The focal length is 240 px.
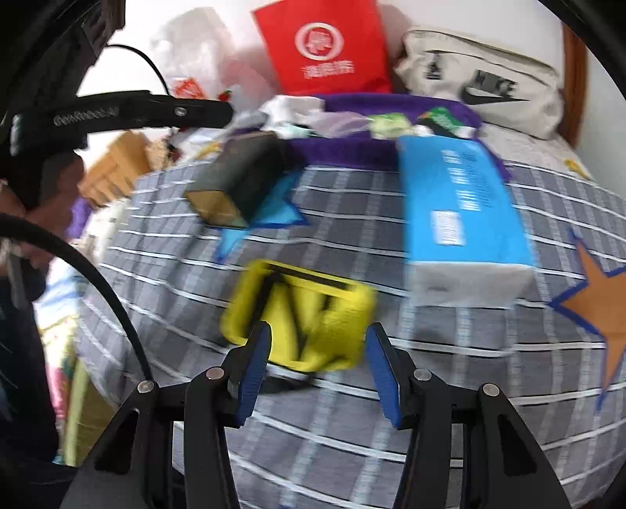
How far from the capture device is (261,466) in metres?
0.123

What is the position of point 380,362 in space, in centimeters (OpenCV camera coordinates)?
(2.6, 3.9, 9.0)

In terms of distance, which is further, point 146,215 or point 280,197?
point 146,215

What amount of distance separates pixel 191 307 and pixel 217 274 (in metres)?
0.043

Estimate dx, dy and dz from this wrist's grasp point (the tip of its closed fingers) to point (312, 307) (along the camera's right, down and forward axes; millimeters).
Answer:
(-5, -8, 39)

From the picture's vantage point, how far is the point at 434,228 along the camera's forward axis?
13.2 cm

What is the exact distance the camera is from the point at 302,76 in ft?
1.241

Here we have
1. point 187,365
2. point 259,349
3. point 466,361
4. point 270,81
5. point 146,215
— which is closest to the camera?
point 259,349

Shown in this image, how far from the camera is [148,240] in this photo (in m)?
0.313

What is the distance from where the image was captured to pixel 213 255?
25.0 cm

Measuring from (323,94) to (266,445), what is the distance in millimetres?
553

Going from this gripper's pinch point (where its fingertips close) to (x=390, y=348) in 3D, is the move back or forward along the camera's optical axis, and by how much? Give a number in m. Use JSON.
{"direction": "back", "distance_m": 0.038}

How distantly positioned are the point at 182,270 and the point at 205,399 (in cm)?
22.4

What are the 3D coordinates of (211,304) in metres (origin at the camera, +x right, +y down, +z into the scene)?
(-0.101, 0.036, 0.211)

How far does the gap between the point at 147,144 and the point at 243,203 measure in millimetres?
916

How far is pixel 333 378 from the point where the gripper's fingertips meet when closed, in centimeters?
4.8

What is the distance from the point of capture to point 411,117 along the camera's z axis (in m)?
0.331

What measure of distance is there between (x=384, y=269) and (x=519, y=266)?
107 mm

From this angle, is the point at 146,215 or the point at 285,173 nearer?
the point at 285,173

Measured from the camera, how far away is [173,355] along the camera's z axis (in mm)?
185

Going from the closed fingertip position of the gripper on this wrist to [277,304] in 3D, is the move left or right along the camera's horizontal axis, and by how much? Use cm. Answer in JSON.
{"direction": "left", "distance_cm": 3.1}

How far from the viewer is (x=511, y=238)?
0.114m

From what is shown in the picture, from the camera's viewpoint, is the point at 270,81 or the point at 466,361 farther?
the point at 270,81

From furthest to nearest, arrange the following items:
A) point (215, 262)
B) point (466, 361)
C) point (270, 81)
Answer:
point (270, 81) → point (215, 262) → point (466, 361)

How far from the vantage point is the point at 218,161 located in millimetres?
252

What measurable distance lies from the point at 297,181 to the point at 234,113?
16.0 centimetres

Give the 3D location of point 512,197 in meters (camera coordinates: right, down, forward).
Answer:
(0.216, -0.076, 0.194)
